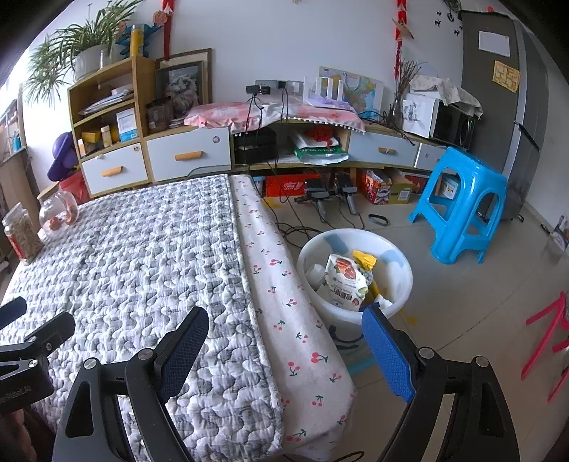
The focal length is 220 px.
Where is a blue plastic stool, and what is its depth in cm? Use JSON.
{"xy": [462, 202], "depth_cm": 64.9}
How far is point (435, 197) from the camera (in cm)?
97.3
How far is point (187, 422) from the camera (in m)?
0.139
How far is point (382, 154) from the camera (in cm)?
99.4
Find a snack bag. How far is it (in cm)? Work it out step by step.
Position in the image: (343, 280)
Endpoints: (323, 275), (368, 291)
Size in the image = √((368 - 323)² + (291 - 275)²) = 48 px
Real size ≈ 7.5 cm
Distance from the camera = focal length × real size / size in the image = 220 × 7.5 / 48 = 34.4 cm
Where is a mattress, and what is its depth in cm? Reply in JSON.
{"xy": [284, 291], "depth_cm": 27.4}
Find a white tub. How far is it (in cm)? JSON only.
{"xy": [398, 280], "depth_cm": 34.1}
